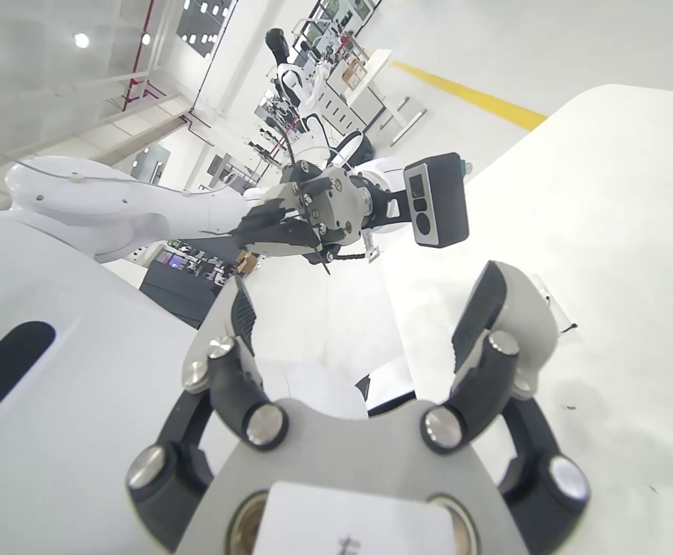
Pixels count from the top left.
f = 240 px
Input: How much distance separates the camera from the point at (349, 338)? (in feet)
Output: Roughly 5.6 feet from the viewpoint.
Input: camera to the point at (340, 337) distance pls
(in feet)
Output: Depth: 5.9 feet.
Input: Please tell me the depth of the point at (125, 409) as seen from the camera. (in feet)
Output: Roughly 0.7 feet.
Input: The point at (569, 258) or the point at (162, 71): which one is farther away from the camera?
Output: I'd go with the point at (162, 71).
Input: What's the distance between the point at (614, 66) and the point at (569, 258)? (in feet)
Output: Estimated: 5.4 feet.
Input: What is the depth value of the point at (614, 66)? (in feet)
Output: About 4.0 feet.
